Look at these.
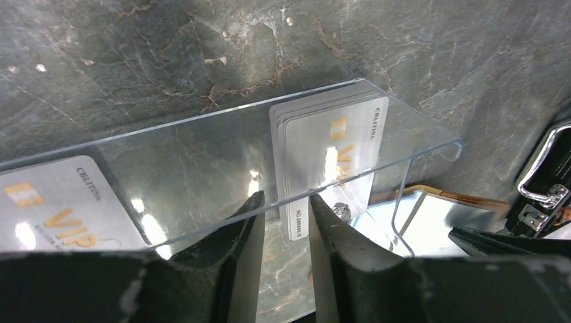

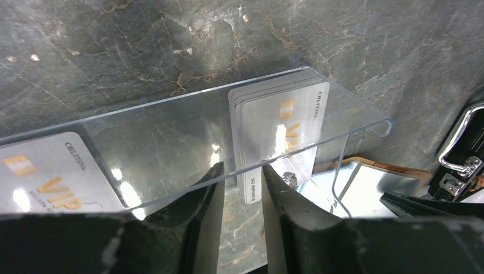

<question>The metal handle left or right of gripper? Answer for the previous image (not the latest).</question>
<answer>right</answer>
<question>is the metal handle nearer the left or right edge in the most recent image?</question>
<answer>right</answer>
